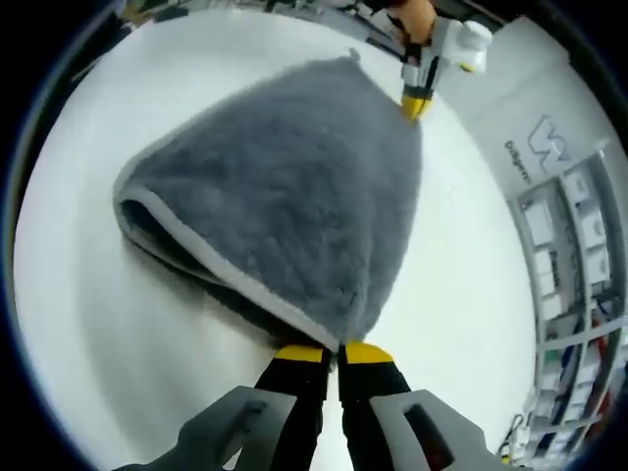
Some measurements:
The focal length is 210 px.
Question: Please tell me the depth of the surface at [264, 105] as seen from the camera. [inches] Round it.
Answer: 6 inches

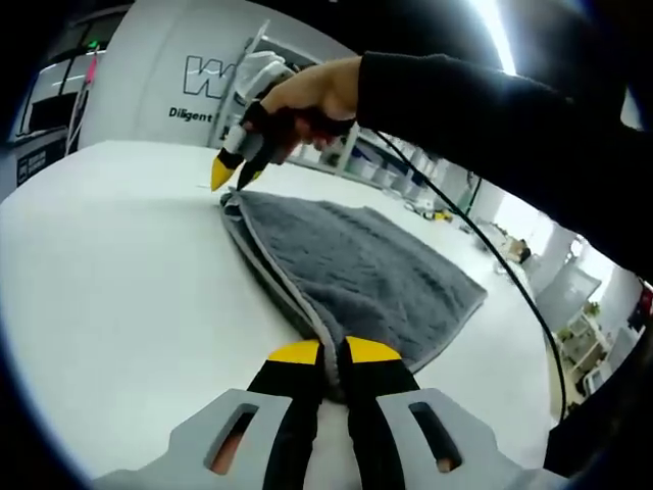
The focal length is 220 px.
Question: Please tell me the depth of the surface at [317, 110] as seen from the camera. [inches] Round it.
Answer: 8 inches

